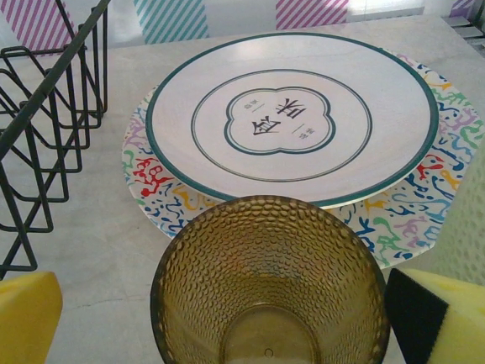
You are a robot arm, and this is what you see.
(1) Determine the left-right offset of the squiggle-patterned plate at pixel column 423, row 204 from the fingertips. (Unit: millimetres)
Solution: right: 113 millimetres
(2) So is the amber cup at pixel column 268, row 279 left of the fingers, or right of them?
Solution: right
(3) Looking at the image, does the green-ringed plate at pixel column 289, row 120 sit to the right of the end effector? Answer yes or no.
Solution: yes
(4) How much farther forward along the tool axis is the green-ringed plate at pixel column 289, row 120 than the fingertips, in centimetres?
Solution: ~17.0 centimetres
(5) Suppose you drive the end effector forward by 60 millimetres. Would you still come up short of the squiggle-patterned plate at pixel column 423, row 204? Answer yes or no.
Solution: yes
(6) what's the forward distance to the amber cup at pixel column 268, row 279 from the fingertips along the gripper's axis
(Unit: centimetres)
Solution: ~4.2 centimetres
